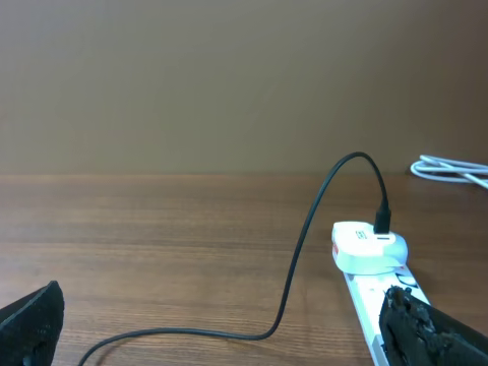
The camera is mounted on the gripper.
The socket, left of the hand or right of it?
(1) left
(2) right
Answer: (2) right
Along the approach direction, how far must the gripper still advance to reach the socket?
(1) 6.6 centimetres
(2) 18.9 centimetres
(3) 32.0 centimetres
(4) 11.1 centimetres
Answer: (2) 18.9 centimetres
